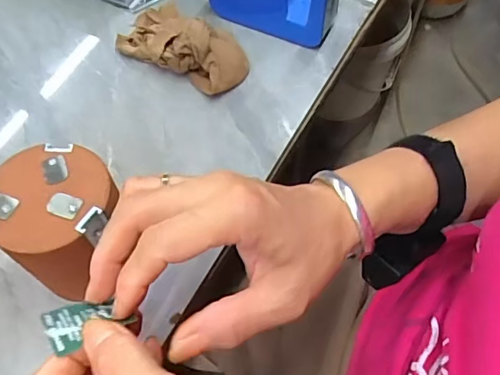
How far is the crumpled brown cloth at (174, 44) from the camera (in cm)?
49.1
